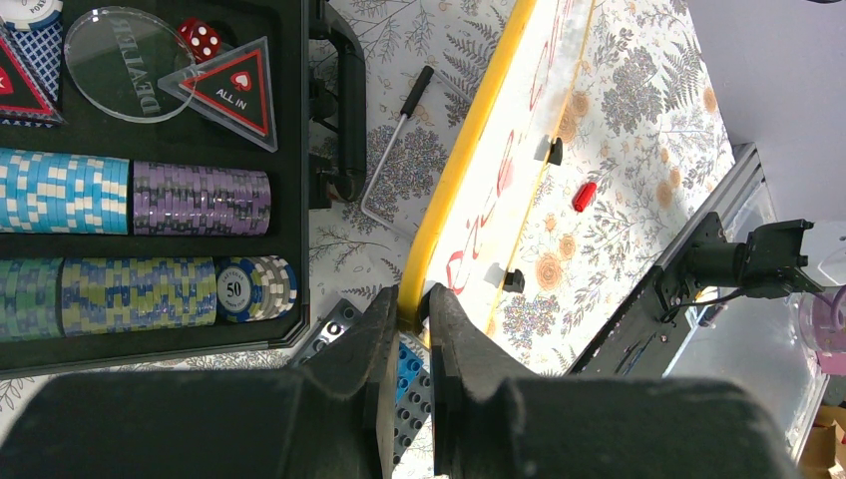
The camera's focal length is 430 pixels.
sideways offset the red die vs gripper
Estimate: 12.6 cm to the left.
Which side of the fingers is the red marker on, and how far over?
Roughly 19.4 cm to the right for the red marker.
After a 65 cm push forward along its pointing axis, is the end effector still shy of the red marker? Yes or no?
no
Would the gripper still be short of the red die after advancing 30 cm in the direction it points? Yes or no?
no
